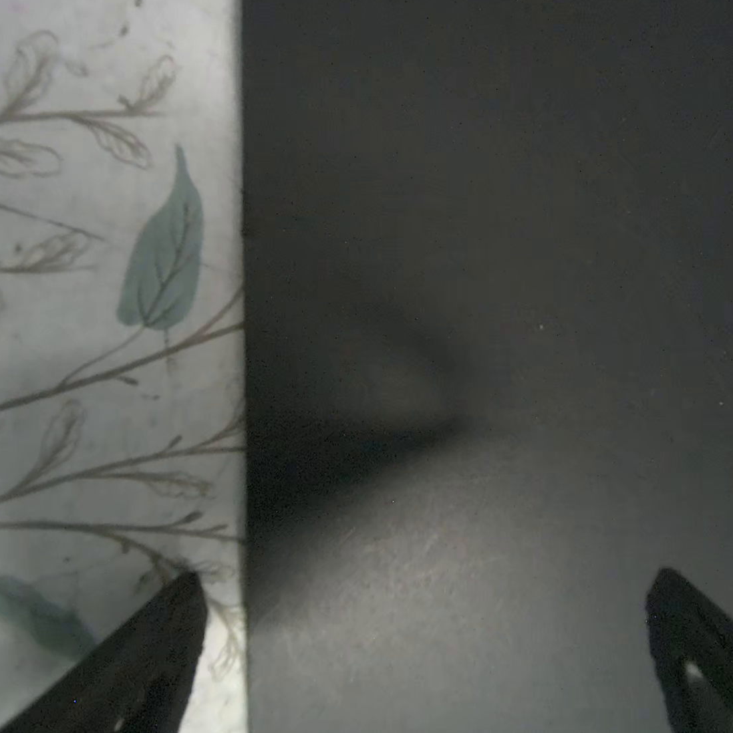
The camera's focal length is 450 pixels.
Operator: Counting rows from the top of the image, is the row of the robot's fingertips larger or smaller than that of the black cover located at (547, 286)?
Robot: Larger
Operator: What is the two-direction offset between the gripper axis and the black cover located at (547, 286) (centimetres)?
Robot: 3.7 cm right, 4.1 cm up
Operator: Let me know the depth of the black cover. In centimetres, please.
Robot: Roughly 13.2 cm
